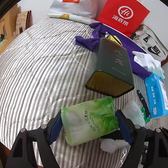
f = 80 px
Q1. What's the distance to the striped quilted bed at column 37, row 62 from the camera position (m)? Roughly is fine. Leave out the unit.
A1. 0.16

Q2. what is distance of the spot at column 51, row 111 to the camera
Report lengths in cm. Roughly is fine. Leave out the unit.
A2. 12

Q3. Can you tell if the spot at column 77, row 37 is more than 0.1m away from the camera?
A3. yes

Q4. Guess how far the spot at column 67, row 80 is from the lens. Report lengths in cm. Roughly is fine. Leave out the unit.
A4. 16

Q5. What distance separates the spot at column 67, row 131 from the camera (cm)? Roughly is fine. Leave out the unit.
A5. 8

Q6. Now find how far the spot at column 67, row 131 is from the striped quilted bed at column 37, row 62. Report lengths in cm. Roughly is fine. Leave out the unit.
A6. 16

